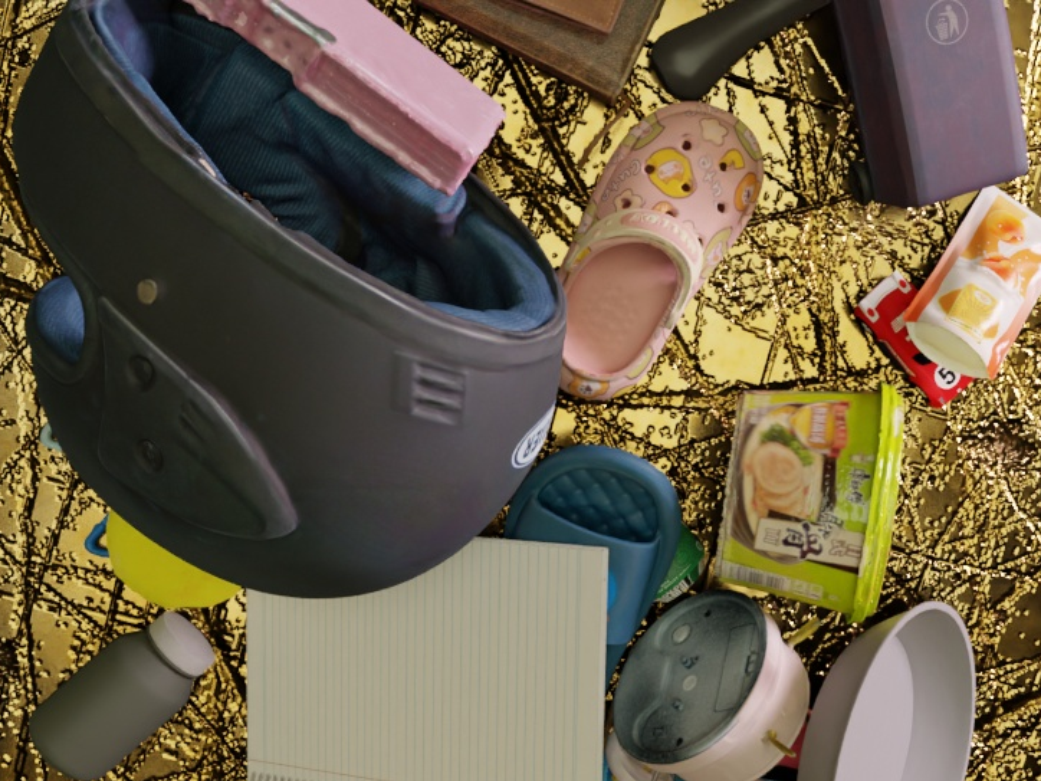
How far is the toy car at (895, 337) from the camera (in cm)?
84.3
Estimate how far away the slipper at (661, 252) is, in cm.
79.6
